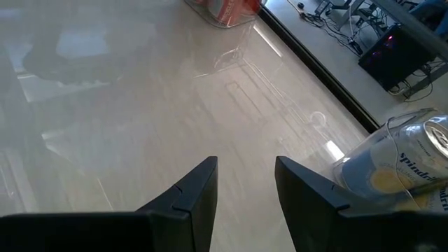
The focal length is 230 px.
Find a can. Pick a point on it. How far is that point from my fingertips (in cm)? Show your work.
Where the fingertips would meet: pixel (250, 165), depth ~ 10.9 cm
Can: pixel (375, 179), depth ~ 28.5 cm
Ahead = object depth - fingertip depth = 28.5 - 10.9 = 17.6 cm
Right of the fingertips ~ 17.6 cm
Down from the fingertips ~ 4.9 cm
Straight-line distance = sqrt(ahead**2 + right**2 + down**2) = sqrt(17.6**2 + 17.6**2 + 4.9**2) = 25.4 cm
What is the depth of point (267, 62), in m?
0.439
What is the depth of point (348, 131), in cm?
40.6
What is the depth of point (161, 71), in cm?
33.3
